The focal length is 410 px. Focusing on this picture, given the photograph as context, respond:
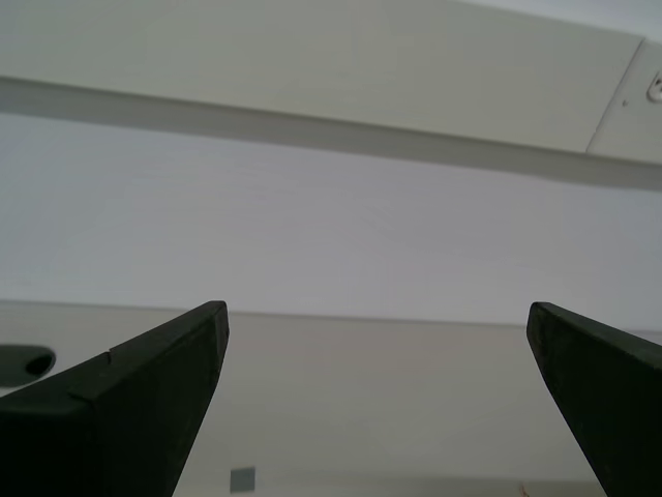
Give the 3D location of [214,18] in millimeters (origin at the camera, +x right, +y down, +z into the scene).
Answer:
(-115, -223, 378)

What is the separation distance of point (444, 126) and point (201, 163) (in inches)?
11.54

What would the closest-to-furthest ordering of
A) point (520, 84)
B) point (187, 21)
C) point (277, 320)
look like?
point (187, 21) → point (520, 84) → point (277, 320)

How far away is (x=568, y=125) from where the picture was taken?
0.441 meters

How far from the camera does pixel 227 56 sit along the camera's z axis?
39.7 cm

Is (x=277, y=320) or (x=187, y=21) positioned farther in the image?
(x=277, y=320)

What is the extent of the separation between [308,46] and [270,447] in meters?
0.416

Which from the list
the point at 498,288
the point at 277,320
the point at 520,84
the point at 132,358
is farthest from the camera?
the point at 498,288

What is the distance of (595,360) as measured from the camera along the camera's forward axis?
81mm

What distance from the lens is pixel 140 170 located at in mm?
492

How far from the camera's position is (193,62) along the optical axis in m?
0.397

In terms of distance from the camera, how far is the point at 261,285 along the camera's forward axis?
1.990ft

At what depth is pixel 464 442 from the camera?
0.474 m

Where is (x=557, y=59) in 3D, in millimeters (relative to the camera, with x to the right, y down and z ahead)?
(224, -201, 410)

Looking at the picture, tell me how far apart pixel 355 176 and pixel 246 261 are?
195 millimetres

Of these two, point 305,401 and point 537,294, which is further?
point 537,294

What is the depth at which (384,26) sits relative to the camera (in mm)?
398

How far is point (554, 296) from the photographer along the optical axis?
0.709m

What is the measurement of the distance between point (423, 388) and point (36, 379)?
0.463m

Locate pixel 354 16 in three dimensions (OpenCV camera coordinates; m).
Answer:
(0.017, -0.233, 0.390)

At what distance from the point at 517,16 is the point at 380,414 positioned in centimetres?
45.7

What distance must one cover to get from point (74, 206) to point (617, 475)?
58.1 centimetres

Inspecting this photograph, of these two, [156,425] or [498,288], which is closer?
[156,425]
